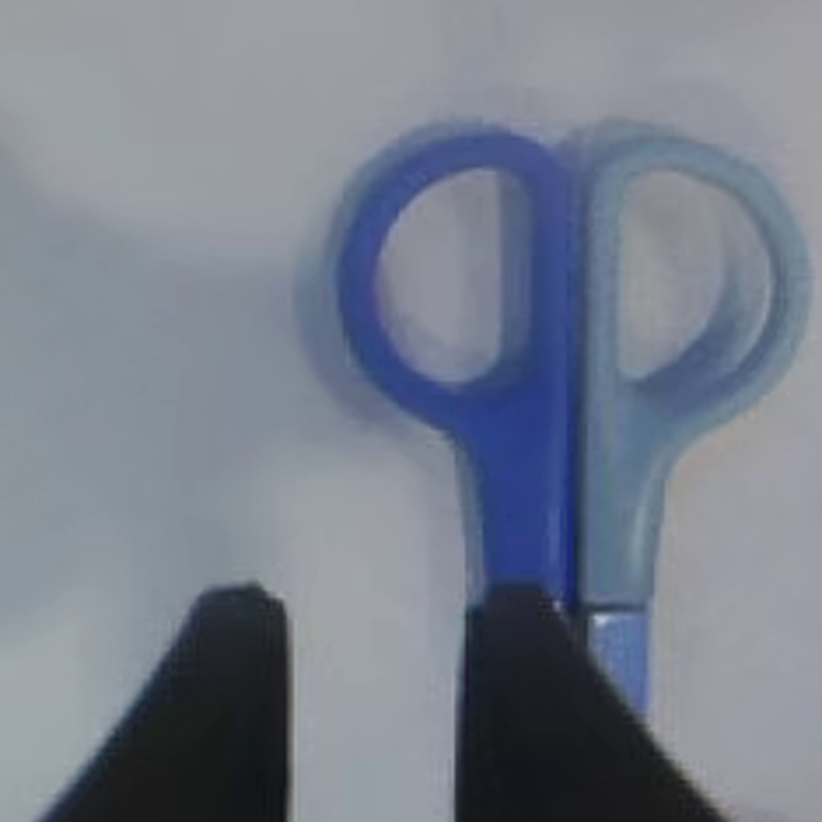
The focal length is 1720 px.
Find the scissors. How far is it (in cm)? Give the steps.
Location: (571, 442)
Edges: (336, 284), (693, 436)
Apparent span = √((693 − 336)² + (436 − 284)²) = 388 px
True span ≈ 4.6 cm
Distance = focal length × true span ÷ apparent span = 1720 × 4.6 ÷ 388 = 20.4 cm
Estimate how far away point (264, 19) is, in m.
0.198
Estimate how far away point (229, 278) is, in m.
0.199
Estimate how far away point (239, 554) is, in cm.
20.0
